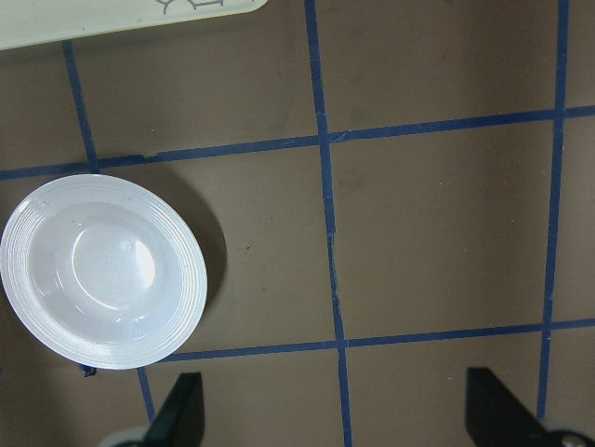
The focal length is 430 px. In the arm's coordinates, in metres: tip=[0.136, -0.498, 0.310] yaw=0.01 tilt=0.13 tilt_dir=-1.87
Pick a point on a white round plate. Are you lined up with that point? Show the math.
White round plate: pixel (101, 269)
Spot straight below the gripper: (322, 214)
Offset right in the picture ≈ -0.250 m
Offset up in the picture ≈ -0.059 m
Picture right, in the arm's axes = (cos(yaw), sin(yaw)) = (cos(0.01), sin(0.01)) = (1.000, 0.010)
Picture up, in the arm's axes = (-sin(yaw), cos(yaw)) = (-0.010, 1.000)
Move = offset right · picture right + offset up · picture up = -0.250 · (1.000, 0.010) + (-0.059) · (-0.010, 1.000) = (-0.249, -0.061) m
Target = tip + move = (0.136, -0.498) + (-0.249, -0.061) = (-0.113, -0.559) m
Length of the move = √((-0.249)² + (-0.061)²) = 0.256 m
Lined up (within 0.02 m)? 0.256 ≥ 0.02, so no
